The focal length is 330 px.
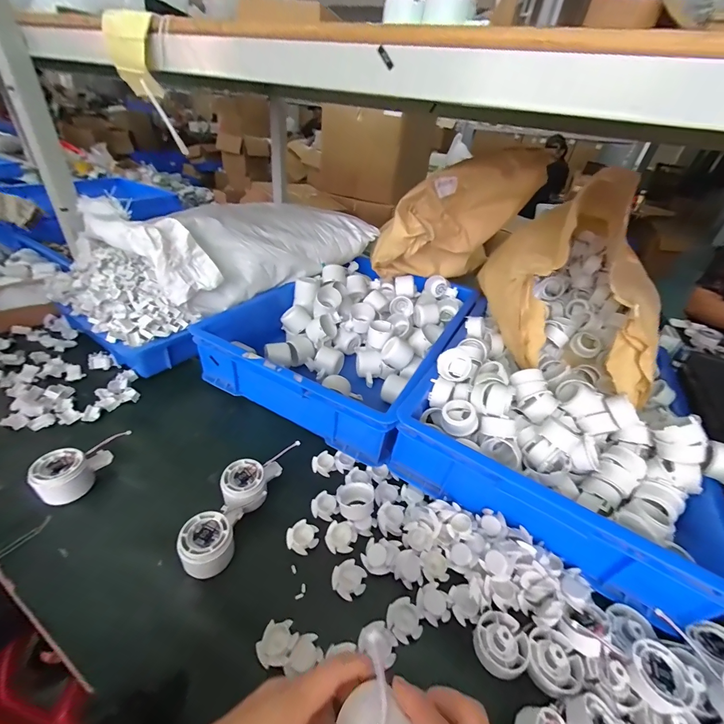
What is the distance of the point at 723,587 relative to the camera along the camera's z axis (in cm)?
34.3

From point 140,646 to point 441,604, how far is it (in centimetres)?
32.7

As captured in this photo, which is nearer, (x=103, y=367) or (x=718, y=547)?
(x=718, y=547)

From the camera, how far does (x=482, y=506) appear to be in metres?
0.476

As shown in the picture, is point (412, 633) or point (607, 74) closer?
point (412, 633)

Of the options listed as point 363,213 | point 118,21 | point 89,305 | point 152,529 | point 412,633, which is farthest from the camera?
point 363,213

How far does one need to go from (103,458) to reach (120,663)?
0.260m

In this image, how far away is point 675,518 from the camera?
0.435 metres

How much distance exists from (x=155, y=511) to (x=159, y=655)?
0.168m

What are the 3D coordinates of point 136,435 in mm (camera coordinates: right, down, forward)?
(-372, 121, 551)

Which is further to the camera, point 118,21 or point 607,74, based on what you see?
point 607,74

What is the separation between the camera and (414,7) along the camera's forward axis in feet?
1.295

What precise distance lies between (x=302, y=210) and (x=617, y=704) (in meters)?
1.182

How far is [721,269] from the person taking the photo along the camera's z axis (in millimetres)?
1228

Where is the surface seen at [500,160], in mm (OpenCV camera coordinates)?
(293, -427, 706)

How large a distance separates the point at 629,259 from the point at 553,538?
25.20 inches

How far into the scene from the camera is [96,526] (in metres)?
0.427

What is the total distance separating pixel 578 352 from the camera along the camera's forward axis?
688 mm

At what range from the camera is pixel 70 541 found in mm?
408

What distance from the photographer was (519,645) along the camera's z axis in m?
0.371

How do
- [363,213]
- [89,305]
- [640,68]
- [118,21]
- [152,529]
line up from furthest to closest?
[363,213], [640,68], [89,305], [118,21], [152,529]

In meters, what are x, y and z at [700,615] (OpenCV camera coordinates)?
(0.380, 0.285, 0.374)

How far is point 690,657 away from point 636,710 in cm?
10.0
